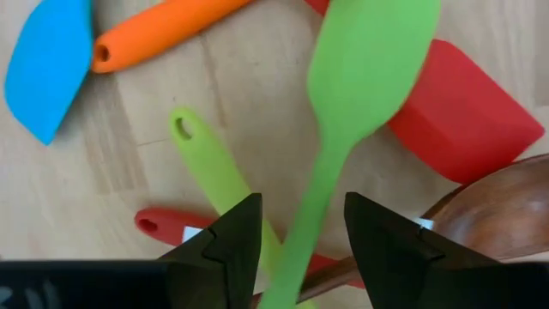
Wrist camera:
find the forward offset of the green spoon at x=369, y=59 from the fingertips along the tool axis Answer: 1.3cm.
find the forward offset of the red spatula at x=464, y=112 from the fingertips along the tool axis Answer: 1.9cm.
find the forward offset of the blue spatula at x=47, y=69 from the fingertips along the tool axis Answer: 4.3cm.
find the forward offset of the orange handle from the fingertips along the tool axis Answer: 4.1cm.
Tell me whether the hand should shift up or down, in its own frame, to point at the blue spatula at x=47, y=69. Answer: Up.
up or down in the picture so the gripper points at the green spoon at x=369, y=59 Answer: Up.
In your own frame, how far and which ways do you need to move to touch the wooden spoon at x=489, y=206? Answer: Right: 7.6cm, then down: 0.2cm, then forward: 0.2cm.
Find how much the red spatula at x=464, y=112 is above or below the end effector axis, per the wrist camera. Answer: Up: 3.3cm.
